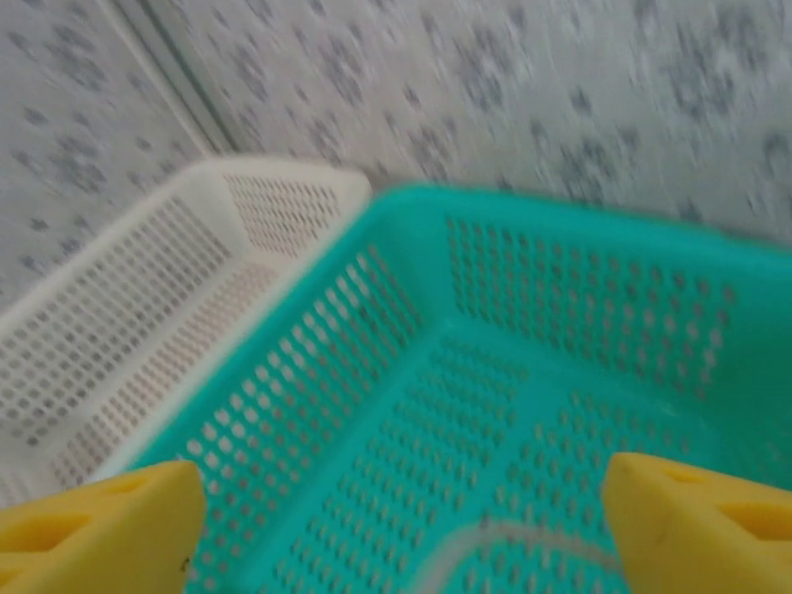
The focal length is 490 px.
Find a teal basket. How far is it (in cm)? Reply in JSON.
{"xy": [483, 343], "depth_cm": 34.5}
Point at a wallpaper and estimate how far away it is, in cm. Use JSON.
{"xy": [650, 105], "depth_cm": 23.7}
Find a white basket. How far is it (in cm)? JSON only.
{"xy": [111, 343], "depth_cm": 45.0}
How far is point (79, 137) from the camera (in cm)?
41.5
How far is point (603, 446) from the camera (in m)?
0.273
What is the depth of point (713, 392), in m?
0.251
